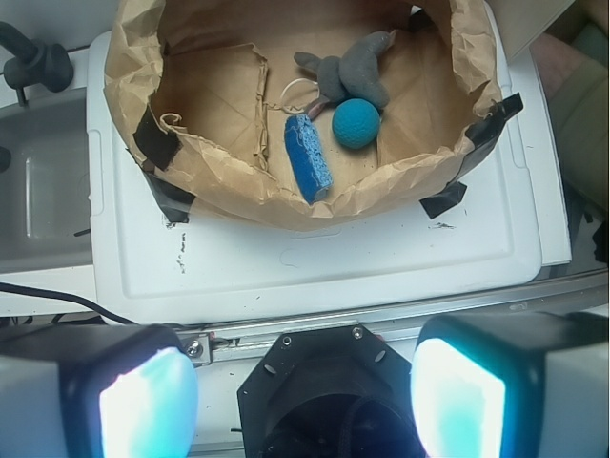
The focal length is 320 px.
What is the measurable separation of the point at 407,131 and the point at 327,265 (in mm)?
140

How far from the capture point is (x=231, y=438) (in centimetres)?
26.6

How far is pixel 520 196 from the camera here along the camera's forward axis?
0.273m

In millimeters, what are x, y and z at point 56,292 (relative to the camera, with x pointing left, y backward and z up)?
(217, -279, -54)

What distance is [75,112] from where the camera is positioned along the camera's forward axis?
0.317 meters

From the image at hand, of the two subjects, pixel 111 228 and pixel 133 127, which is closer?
pixel 133 127

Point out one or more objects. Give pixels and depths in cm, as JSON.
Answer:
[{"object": "paper bag", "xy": [239, 186], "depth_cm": 16.0}, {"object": "white table", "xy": [287, 268], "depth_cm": 27.4}]

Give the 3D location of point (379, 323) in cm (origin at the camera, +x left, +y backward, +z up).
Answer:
(-7.7, -26.9, -7.7)

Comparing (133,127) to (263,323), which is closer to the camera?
(133,127)

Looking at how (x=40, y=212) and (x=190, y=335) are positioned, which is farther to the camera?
(x=40, y=212)

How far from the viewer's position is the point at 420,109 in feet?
0.914

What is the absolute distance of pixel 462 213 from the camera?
27.4cm

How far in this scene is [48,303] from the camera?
28.2 cm

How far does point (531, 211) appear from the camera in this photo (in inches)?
10.71

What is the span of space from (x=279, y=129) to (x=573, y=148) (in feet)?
1.324

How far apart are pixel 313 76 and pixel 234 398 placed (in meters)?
0.297

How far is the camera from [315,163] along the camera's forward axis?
256 millimetres

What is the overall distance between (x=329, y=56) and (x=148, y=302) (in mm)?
265
